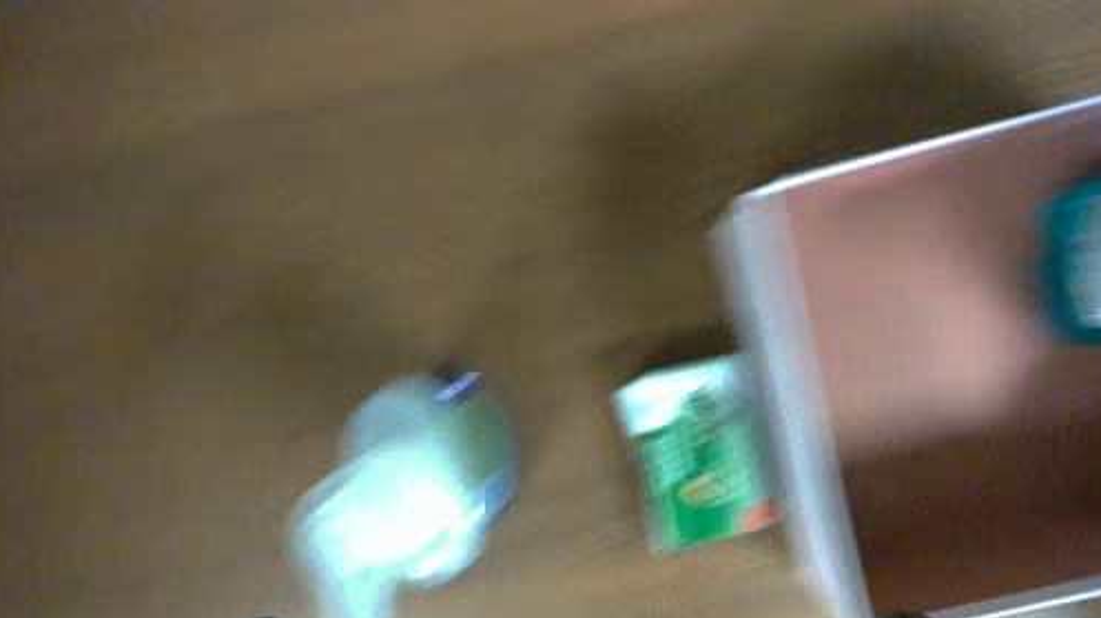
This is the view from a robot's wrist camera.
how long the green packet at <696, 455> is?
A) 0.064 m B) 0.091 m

B

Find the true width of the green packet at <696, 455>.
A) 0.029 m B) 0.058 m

B

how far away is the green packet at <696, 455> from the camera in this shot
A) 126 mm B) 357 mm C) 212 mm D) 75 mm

B

